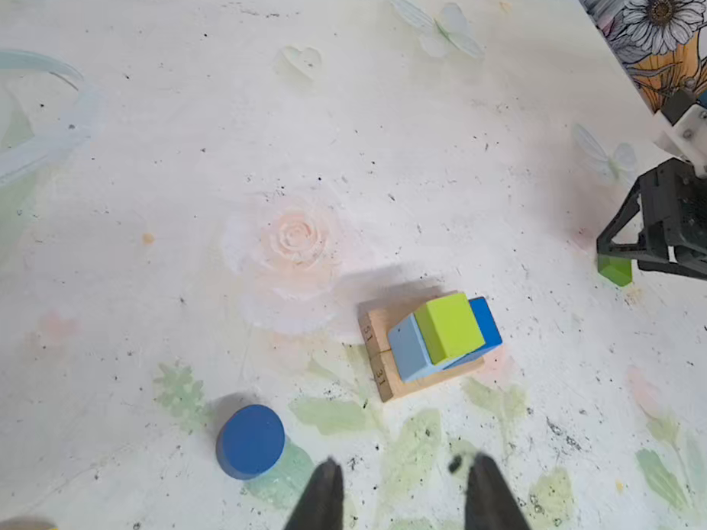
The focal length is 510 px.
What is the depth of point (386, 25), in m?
0.505
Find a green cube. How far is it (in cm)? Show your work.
Pixel: (443, 318)
Endpoints: (423, 338), (475, 317)
Span in pixels = √((475 − 423)² + (338 − 317)²) = 56 px
True span ≈ 3.3 cm
Depth = focal length × true span ÷ span in pixels = 510 × 3.3 ÷ 56 = 30.1 cm
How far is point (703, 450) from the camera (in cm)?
42.2
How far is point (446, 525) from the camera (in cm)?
28.9
